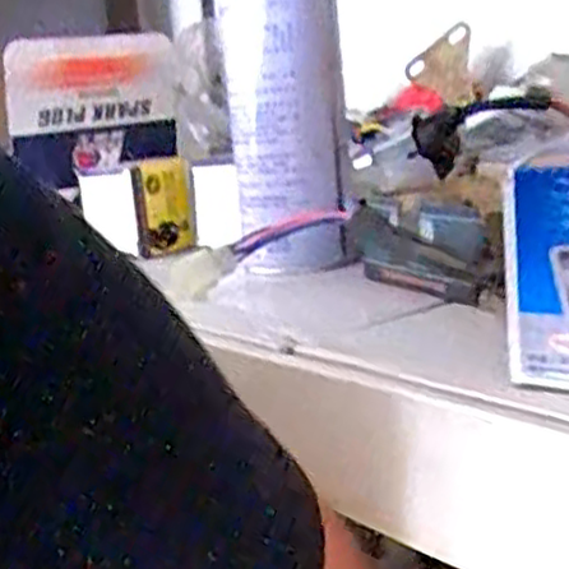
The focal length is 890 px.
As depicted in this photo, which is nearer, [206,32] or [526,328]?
[526,328]

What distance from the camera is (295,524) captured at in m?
0.272

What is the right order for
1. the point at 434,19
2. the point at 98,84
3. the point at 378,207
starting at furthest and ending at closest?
1. the point at 434,19
2. the point at 98,84
3. the point at 378,207

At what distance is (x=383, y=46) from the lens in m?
1.146

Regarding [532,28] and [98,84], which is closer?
[98,84]

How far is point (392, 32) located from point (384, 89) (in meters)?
0.091

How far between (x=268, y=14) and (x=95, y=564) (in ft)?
0.988

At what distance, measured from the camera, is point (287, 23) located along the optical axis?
0.485 meters

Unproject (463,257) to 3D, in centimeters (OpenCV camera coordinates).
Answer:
(7.2, -1.1, 36.0)

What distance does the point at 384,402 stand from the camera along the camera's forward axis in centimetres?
28.1

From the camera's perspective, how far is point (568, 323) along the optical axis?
251 millimetres

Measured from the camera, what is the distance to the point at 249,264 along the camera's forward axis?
1.682ft

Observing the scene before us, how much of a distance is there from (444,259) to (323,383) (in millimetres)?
98

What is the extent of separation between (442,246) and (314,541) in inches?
5.90

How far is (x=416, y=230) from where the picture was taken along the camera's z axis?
392 mm

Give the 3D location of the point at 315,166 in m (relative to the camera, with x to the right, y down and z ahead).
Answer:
(0.017, -0.065, 0.491)

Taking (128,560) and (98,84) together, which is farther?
(98,84)

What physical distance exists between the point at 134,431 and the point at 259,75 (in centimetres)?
23.1

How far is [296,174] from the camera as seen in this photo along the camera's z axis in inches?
19.01

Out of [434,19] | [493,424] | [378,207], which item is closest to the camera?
[493,424]

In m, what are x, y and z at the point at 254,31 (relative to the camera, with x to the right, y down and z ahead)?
(-0.016, -0.137, 0.479)

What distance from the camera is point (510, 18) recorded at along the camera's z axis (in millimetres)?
856

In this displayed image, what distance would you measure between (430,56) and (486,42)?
128mm
